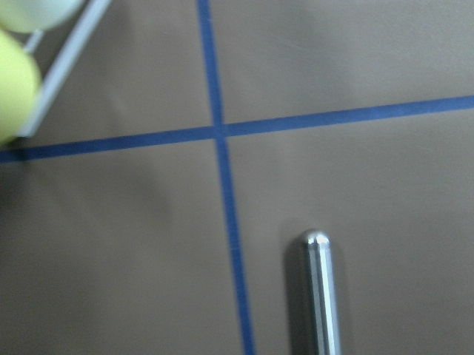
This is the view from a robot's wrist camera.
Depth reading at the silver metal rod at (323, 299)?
10.4 in
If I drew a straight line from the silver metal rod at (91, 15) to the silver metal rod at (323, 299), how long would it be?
11.1 in
